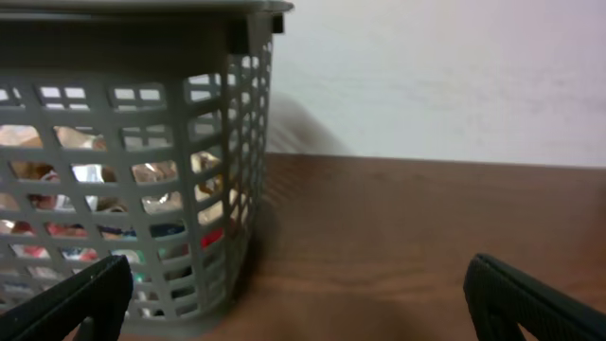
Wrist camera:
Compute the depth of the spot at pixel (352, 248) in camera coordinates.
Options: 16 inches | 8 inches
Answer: 16 inches
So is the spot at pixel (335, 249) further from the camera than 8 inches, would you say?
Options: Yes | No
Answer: Yes
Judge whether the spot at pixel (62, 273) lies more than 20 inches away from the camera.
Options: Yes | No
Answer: No
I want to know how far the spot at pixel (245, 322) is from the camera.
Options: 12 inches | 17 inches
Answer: 12 inches
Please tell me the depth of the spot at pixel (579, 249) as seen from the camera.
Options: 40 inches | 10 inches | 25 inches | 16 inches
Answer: 16 inches
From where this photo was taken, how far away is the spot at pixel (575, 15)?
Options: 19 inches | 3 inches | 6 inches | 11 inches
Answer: 19 inches
